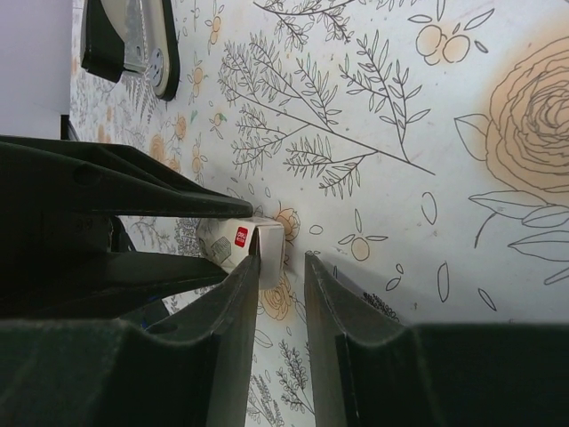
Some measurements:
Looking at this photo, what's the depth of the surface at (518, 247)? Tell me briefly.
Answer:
Measured from the camera, the surface at (518, 247) is 9.6 cm away.
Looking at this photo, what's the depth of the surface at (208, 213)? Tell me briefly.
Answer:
Measured from the camera, the surface at (208, 213) is 16.1 cm away.
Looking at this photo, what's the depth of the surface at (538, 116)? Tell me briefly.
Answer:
Measured from the camera, the surface at (538, 116) is 9.1 cm away.
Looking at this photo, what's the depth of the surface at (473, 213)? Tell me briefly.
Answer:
Measured from the camera, the surface at (473, 213) is 10.5 cm away.
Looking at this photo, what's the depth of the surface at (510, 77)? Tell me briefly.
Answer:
Measured from the camera, the surface at (510, 77) is 9.5 cm away.
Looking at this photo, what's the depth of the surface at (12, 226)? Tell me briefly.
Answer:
Measured from the camera, the surface at (12, 226) is 13.0 cm away.
